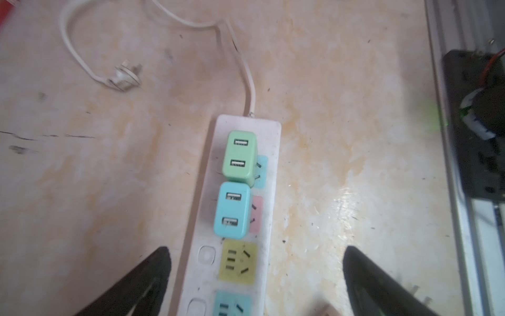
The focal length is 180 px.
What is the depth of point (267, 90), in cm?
25.8
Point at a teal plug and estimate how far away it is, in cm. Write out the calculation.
Location: (232, 218)
Edges: (216, 207), (250, 212)
Apparent span = sqrt((250 - 216)^2 + (212 - 207)^2) = 34 px
Physical span: about 2.7 cm
Depth = focal length * physical span / apparent span = 180 * 2.7 / 34 = 14.3 cm
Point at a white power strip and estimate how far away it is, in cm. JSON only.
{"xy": [204, 285], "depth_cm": 16.6}
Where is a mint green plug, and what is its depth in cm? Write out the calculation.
Location: (241, 153)
Edges: (237, 181), (243, 131)
Apparent span = sqrt((243 - 237)^2 + (181 - 131)^2) = 50 px
Physical span: about 4.2 cm
Depth = focal length * physical span / apparent span = 180 * 4.2 / 50 = 15.1 cm
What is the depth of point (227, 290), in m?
0.16
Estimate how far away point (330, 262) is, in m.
0.20
